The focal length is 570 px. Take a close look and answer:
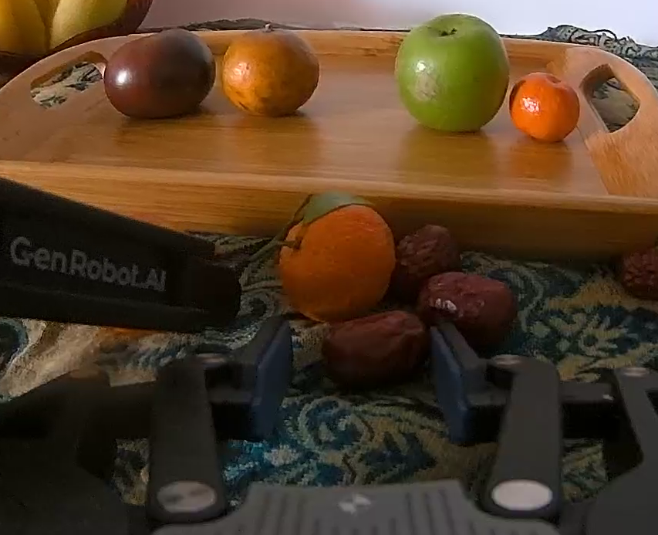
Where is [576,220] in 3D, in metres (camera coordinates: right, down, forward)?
(0.086, -0.015, 0.187)

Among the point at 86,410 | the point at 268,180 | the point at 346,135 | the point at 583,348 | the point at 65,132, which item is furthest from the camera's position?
the point at 65,132

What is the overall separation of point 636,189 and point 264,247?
15.1cm

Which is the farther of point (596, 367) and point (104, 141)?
point (104, 141)

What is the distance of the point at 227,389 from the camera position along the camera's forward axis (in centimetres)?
9.8

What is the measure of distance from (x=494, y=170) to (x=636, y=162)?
6.5 centimetres

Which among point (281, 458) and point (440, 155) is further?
point (440, 155)

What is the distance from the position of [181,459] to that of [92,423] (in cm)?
1.7

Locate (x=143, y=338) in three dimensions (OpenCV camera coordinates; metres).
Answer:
(-0.062, 0.025, 0.185)

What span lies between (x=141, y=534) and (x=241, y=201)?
0.164 metres

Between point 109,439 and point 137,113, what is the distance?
0.260 metres

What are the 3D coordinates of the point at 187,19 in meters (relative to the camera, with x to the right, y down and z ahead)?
(-0.198, -0.334, 0.721)

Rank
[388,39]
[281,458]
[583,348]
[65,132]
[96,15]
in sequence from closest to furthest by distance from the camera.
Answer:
1. [281,458]
2. [583,348]
3. [65,132]
4. [388,39]
5. [96,15]

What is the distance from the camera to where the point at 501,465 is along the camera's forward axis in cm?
6.7

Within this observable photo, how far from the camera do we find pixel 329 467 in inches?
5.67

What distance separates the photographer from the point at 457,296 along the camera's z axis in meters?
0.169

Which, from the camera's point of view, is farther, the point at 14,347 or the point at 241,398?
the point at 14,347

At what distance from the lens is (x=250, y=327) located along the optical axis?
188 millimetres

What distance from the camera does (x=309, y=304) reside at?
0.173m

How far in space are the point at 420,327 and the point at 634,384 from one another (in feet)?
0.266

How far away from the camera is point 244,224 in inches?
8.49

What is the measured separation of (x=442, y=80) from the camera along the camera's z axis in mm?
257

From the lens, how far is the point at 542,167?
0.824 feet
